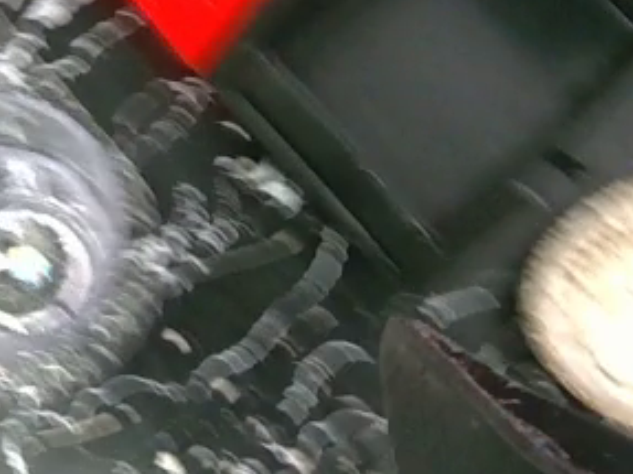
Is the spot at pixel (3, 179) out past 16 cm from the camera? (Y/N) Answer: Y
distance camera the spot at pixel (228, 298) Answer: 34.8 cm
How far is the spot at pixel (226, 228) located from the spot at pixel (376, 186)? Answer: 6.8 cm
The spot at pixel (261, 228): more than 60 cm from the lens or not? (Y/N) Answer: N
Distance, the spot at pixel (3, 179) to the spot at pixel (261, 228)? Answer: 10.6 cm
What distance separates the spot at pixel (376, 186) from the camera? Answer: 32.4 cm
